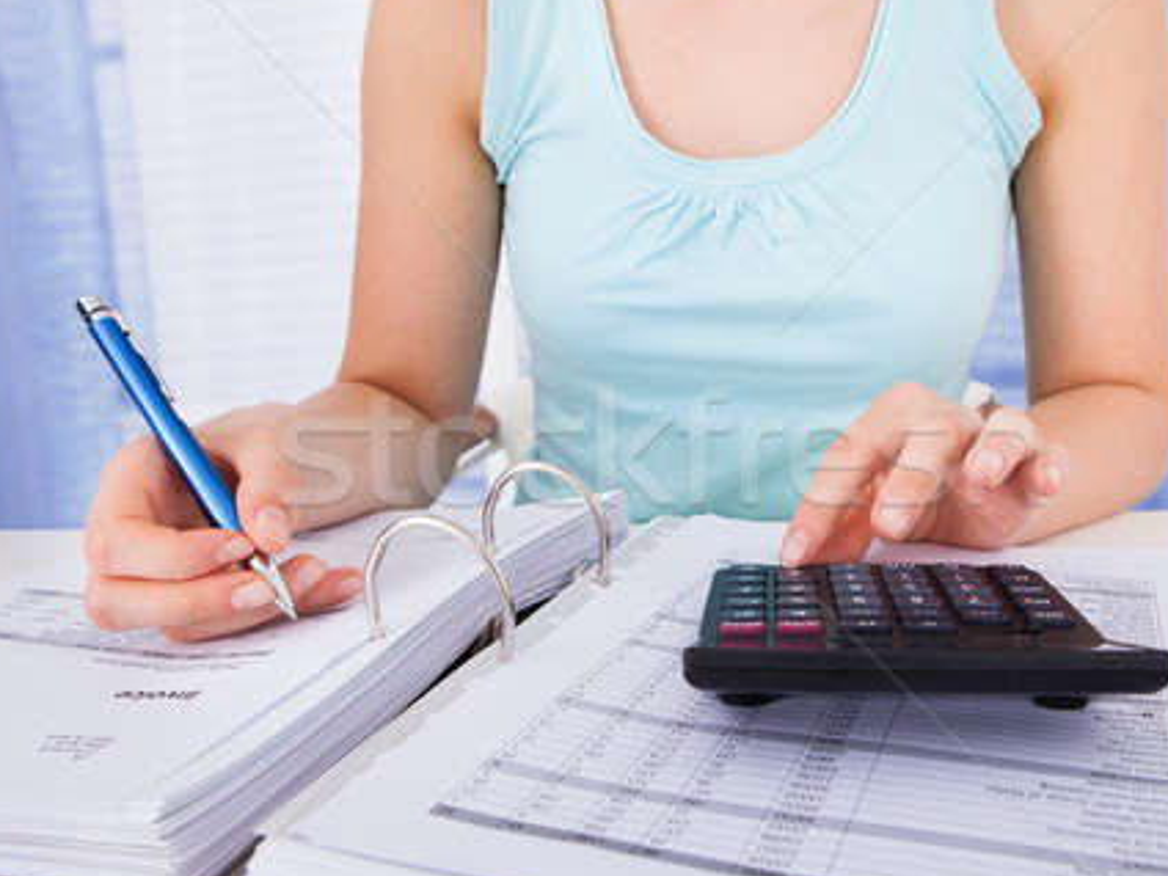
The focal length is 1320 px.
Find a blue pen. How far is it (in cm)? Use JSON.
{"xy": [172, 431], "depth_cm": 46.8}
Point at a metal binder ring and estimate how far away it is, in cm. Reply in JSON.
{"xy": [447, 530], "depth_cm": 42.1}
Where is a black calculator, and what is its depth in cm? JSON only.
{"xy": [904, 634], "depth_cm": 36.6}
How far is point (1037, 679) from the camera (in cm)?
34.3
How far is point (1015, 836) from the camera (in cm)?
30.9
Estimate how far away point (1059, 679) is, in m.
0.344
